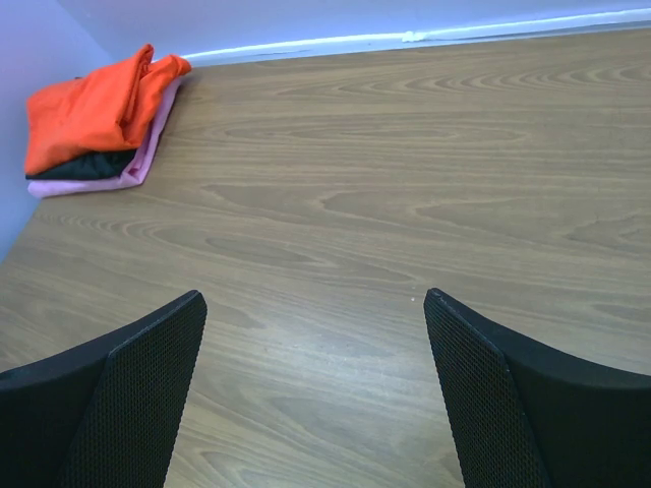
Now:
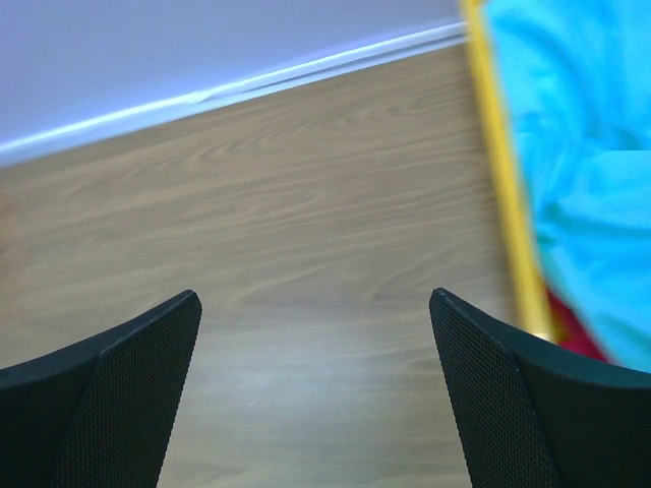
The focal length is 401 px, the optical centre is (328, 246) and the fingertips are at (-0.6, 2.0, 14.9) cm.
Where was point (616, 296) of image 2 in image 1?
out of view
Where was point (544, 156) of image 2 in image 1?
out of view
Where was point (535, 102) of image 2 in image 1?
out of view
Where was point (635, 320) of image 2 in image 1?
out of view
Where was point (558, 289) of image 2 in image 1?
out of view
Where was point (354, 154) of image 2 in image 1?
[574, 106]
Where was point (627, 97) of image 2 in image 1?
out of view
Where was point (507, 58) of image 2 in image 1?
out of view
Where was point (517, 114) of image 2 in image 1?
out of view
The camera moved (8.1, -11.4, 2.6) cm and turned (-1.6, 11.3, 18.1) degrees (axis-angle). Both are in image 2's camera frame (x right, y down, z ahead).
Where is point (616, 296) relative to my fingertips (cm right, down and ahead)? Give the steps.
Same point in image 1: out of view, so can't triangulate
Depth ≈ 24.5 cm
Right of the camera ≈ 17.9 cm
Down from the camera ≈ 3.1 cm
From the fingertips = (right, down, depth) - fingertips = (17.9, 3.1, 24.5) - (-0.6, 2.0, 14.9) = (18.5, 1.1, 9.6) cm
Between the fingers? no
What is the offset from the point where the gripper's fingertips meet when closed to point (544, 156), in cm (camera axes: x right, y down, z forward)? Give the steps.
Same point in image 1: out of view, so can't triangulate
Depth ≈ 27.6 cm
Right of the camera ≈ 15.1 cm
Down from the camera ≈ -6.3 cm
From the fingertips = (right, down, depth) - fingertips = (15.1, -6.3, 27.6) - (-0.6, 2.0, 14.9) = (15.7, -8.3, 12.7) cm
Between the fingers? no
